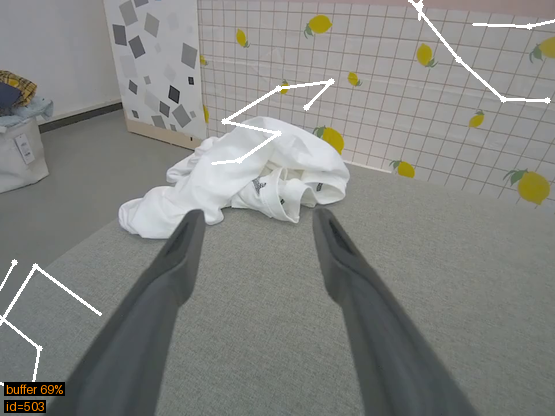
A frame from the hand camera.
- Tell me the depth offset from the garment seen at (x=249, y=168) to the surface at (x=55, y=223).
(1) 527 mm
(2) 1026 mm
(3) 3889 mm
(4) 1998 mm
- (1) 527 mm
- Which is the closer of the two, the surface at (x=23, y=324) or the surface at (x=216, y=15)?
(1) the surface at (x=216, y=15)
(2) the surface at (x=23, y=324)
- (2) the surface at (x=23, y=324)
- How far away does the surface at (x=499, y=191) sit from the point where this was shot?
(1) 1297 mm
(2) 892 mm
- (2) 892 mm
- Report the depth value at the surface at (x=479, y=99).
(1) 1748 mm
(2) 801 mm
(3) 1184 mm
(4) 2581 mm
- (2) 801 mm
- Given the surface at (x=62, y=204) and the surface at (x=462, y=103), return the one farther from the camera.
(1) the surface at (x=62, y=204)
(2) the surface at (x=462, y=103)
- (1) the surface at (x=62, y=204)
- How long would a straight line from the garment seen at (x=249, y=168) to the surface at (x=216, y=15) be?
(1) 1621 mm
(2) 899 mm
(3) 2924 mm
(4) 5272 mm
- (2) 899 mm
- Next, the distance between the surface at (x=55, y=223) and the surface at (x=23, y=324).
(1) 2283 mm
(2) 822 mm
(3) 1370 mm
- (2) 822 mm
